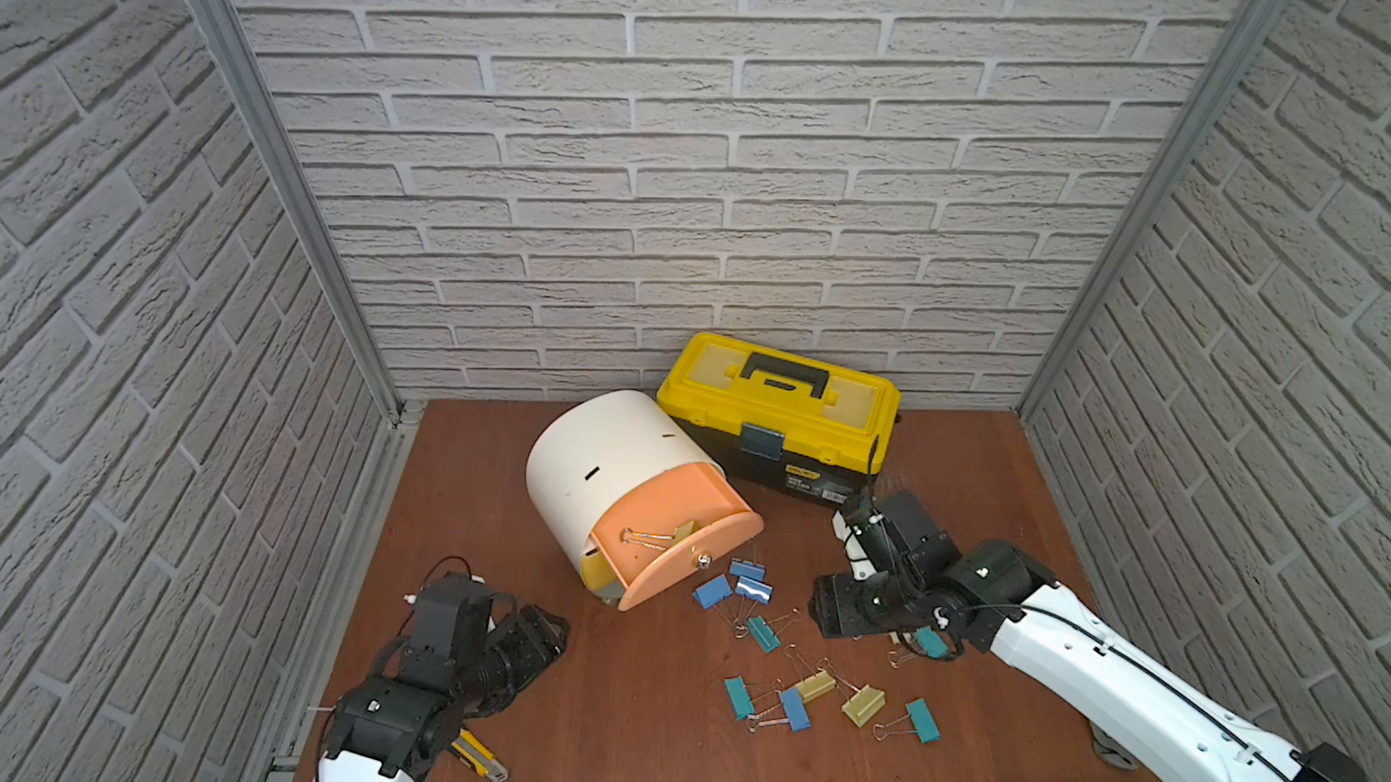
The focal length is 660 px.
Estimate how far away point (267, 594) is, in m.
0.898
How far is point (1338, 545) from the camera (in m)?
0.674
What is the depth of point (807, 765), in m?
0.843
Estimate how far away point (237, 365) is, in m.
0.827
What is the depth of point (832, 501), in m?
1.061
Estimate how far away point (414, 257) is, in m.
1.026
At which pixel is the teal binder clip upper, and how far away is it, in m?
(763, 632), 0.942 m
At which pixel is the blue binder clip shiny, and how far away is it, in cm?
(757, 590), 98.0 cm
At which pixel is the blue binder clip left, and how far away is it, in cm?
(717, 588), 98.2 cm
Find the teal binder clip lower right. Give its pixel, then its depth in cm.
(916, 719), 87.0 cm
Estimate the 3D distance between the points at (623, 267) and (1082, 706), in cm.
83.5
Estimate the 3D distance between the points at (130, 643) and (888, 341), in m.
1.116
